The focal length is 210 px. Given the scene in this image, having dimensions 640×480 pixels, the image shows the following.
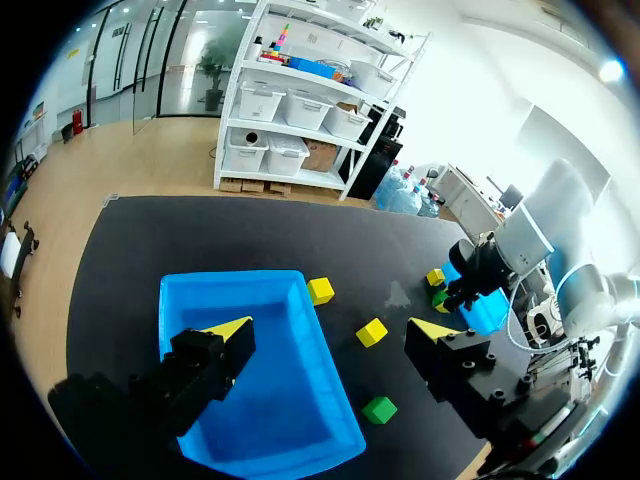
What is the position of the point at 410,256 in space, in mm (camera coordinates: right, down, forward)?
(200, 30, 494)

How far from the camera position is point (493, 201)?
2026mm

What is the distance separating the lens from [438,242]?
619 mm

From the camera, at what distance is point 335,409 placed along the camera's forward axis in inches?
6.97

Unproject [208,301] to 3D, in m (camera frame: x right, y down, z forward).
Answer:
(-0.151, 0.072, 0.225)

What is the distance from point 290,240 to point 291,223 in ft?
0.145

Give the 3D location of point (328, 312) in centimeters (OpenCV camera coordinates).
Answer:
(-0.2, 10.4, 30.9)

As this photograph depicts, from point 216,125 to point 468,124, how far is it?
3543 millimetres

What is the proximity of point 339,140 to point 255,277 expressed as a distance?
4.750 feet

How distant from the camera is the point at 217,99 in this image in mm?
2048

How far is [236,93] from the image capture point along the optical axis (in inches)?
44.59

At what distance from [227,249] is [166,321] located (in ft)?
0.552

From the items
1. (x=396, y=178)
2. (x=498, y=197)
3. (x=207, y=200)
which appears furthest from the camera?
(x=498, y=197)

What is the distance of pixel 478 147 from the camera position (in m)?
2.580

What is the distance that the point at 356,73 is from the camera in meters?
1.176

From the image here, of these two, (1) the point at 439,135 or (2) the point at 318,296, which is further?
(1) the point at 439,135

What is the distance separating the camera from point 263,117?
1125 millimetres

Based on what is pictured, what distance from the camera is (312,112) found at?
1203mm

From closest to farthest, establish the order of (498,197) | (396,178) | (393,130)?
1. (393,130)
2. (396,178)
3. (498,197)

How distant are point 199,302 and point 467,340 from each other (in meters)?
0.270

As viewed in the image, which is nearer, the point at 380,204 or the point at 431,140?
the point at 380,204

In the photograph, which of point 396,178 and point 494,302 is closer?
point 494,302

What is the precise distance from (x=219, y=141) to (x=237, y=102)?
15.14 inches
